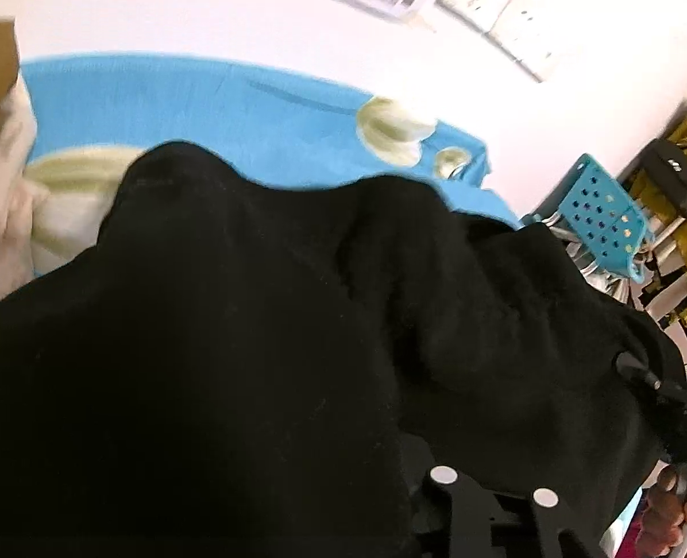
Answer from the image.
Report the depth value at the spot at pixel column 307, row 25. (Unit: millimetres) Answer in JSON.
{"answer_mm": 272}
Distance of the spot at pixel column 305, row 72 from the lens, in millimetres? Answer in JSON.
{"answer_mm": 317}
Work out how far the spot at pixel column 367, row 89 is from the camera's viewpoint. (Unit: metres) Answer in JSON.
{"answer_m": 0.362}
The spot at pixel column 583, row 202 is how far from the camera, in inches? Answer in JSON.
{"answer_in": 26.6}
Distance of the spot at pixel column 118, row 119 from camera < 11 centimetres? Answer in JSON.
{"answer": false}
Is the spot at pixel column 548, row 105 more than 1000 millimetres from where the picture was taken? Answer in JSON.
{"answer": false}
